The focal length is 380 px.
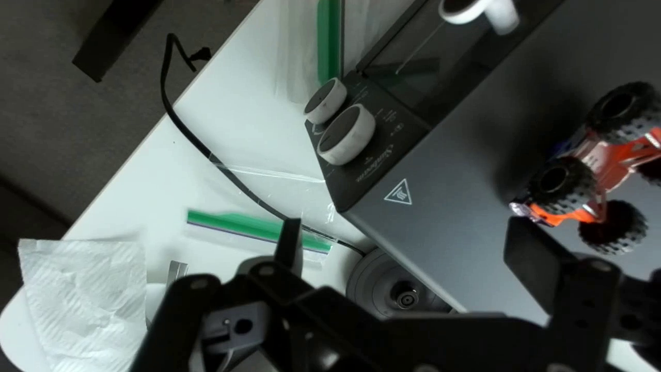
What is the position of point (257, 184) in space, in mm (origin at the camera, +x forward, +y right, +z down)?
(425, -85, -5)

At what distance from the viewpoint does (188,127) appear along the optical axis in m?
0.396

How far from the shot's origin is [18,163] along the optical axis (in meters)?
1.204

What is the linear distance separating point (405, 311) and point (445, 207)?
0.998 ft

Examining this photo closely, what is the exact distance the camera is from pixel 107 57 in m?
0.989

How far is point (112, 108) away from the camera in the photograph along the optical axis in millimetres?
1160

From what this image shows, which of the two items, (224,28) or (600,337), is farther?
(224,28)

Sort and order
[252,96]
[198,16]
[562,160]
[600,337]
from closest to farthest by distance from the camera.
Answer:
[600,337] < [562,160] < [252,96] < [198,16]

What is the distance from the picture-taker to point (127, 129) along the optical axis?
1.186 metres

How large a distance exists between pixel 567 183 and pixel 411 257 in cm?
9.5

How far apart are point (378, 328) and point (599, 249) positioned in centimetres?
16.2

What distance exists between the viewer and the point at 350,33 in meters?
0.369

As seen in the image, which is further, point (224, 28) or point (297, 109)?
point (224, 28)

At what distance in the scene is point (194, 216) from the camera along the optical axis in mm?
434

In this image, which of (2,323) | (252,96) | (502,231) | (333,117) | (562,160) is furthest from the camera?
(2,323)

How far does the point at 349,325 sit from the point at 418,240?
15.0 cm

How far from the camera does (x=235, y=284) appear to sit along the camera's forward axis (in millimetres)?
116

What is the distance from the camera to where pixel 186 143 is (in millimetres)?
403

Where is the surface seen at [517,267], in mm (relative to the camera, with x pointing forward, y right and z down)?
(150, 73, 31)

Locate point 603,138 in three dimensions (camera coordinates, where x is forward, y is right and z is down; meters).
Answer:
(0.171, 0.122, -0.023)

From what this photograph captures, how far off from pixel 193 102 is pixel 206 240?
16.1 centimetres

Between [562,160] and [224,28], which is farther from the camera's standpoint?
[224,28]

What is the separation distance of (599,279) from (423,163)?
11.0 centimetres
